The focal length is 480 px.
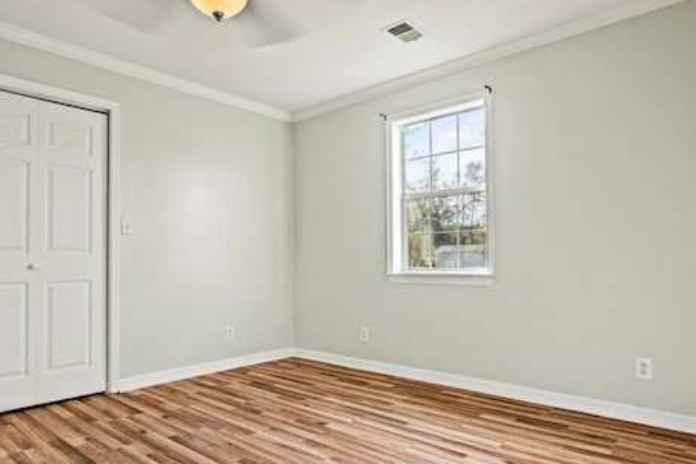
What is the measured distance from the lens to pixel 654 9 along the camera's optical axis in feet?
9.97

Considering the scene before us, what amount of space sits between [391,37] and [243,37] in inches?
39.4

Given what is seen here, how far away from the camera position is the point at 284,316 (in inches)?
187

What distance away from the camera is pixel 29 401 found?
289 cm

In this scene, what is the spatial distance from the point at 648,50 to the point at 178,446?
11.4 ft

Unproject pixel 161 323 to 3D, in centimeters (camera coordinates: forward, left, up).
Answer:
(367, 151, -74)

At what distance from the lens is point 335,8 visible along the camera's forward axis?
2.89 meters

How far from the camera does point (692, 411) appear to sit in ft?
9.10

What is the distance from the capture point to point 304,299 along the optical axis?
4.76 meters

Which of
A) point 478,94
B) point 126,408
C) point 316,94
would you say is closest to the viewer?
point 126,408

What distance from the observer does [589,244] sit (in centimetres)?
317

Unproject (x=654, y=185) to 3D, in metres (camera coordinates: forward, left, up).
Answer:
(2.97, -1.75, 0.25)

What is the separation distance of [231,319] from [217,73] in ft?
6.90

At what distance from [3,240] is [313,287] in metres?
2.65

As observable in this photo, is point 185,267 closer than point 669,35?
No

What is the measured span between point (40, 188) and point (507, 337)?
3386 mm

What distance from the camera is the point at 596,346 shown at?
3091 millimetres

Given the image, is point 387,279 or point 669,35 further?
point 387,279

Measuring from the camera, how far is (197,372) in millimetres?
3873

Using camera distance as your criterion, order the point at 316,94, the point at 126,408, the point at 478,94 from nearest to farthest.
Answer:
the point at 126,408 → the point at 478,94 → the point at 316,94

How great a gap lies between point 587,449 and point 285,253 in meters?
3.14

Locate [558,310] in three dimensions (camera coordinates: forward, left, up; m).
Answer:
(3.26, -1.38, -0.53)

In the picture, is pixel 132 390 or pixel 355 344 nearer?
pixel 132 390
